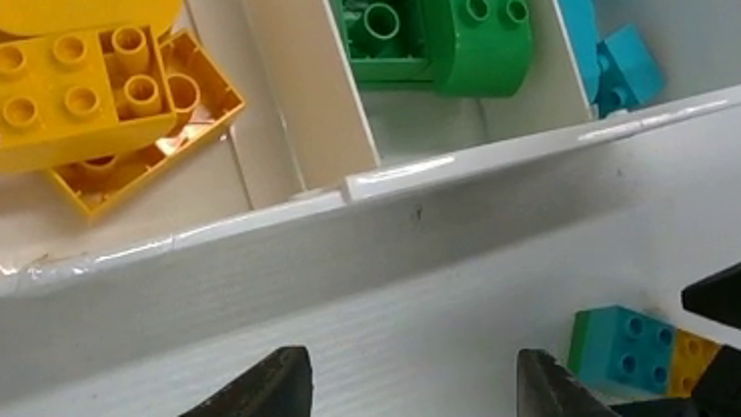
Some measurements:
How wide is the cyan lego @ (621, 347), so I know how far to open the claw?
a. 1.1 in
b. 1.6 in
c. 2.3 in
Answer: b.
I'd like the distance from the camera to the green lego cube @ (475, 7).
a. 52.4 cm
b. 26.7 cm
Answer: b.
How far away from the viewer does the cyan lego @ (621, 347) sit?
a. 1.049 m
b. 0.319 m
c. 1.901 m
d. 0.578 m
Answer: b.
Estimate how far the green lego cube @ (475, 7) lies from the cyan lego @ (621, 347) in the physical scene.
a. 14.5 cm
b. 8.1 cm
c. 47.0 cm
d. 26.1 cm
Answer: a.
